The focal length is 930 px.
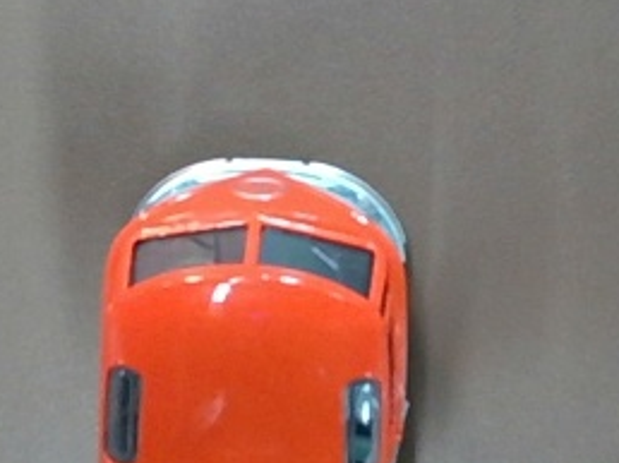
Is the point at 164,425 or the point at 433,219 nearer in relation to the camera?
the point at 164,425

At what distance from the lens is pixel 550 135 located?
0.17 meters

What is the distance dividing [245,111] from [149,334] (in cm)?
5.6

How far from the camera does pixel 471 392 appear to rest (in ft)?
0.59

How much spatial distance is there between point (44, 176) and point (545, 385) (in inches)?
4.10

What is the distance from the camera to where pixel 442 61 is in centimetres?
17.1

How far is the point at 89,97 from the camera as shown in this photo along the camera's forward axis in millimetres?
175

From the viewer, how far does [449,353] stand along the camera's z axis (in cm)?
17.9

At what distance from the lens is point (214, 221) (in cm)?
13.9

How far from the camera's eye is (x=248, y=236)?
13.7 centimetres

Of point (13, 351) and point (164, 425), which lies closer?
point (164, 425)

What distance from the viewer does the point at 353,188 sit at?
0.537 ft

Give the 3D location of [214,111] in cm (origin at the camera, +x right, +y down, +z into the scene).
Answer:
(-1.8, -2.3, 17.4)

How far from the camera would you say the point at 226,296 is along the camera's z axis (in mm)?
132

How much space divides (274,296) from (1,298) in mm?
75

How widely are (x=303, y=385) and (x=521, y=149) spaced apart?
0.221ft

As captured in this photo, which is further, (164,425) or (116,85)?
(116,85)

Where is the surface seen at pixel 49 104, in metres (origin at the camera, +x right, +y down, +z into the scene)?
(-0.049, -0.024, 0.176)

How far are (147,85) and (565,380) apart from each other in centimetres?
9.7

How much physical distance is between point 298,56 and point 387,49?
16 mm

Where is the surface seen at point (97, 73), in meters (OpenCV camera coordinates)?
(-0.040, -0.030, 0.174)
